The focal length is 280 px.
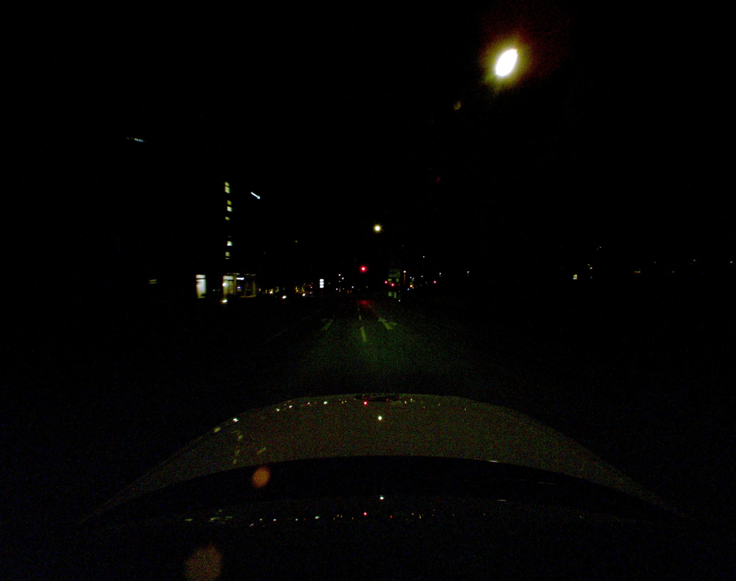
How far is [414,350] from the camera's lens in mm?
6867

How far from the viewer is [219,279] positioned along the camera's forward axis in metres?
43.2

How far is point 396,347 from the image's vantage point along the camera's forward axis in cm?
721

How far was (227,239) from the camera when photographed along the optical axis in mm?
17049

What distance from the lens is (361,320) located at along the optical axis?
1335cm

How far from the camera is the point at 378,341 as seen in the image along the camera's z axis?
8041 millimetres

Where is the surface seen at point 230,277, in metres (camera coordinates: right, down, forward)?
(-24.11, -1.97, 46.65)

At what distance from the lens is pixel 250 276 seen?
171 ft

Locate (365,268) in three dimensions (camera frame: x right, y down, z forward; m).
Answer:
(-1.68, -4.27, 57.97)

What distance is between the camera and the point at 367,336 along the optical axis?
8.88 m

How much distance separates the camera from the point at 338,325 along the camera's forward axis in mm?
11594

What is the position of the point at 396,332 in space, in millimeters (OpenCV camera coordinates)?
(805, 1505, 9596)

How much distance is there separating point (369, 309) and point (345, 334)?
11167mm

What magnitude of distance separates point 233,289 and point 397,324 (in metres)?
42.5

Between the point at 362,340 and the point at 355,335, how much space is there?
102 centimetres
